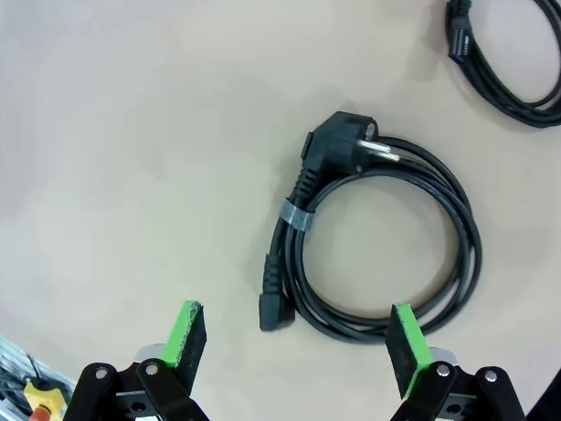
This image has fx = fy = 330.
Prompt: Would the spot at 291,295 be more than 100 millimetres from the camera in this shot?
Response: Yes

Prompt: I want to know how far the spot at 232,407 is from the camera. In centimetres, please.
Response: Around 27.7 centimetres

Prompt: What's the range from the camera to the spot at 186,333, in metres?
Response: Around 0.110 metres

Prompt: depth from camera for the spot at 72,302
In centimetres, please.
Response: Around 26.5 centimetres

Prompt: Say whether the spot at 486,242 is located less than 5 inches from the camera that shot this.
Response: No

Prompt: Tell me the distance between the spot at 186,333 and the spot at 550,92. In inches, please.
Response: Around 12.2 inches

